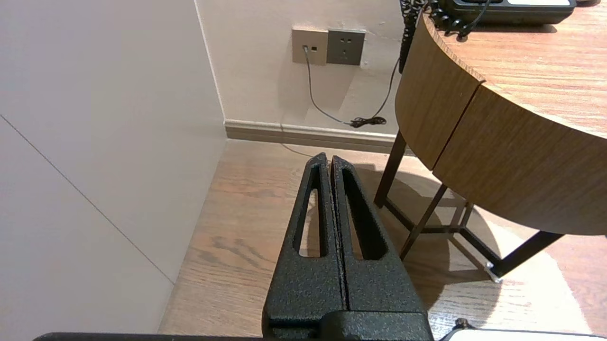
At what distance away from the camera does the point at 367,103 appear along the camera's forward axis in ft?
2.834

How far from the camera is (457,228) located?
83.2cm

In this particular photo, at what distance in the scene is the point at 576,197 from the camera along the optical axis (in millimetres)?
336

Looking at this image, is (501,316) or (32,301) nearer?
(32,301)

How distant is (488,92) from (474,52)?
0.073 meters

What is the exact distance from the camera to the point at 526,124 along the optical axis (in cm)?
30.3

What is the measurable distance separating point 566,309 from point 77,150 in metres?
1.051

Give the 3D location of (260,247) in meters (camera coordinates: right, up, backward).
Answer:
(-0.117, -0.193, -0.824)

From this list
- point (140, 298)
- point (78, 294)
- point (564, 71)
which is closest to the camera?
point (564, 71)

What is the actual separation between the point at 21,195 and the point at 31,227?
4.6 cm

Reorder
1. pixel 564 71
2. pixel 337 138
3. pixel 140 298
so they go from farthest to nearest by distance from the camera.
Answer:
1. pixel 337 138
2. pixel 140 298
3. pixel 564 71

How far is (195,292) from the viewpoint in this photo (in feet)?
2.508

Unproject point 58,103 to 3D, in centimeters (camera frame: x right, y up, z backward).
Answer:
(-32.6, 9.4, -40.7)

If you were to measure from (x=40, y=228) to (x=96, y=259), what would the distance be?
128 millimetres

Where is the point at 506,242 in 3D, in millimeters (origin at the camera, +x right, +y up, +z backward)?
(564, -188, -857)

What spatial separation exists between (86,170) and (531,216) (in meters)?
0.624

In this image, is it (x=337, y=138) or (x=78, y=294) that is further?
(x=337, y=138)

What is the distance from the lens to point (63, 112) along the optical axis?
41.7 centimetres

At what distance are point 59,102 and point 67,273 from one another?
251 mm

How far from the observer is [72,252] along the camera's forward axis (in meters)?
0.462

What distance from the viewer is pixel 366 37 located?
28.12 inches

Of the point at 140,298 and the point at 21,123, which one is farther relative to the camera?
the point at 140,298

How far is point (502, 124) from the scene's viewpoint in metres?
0.319
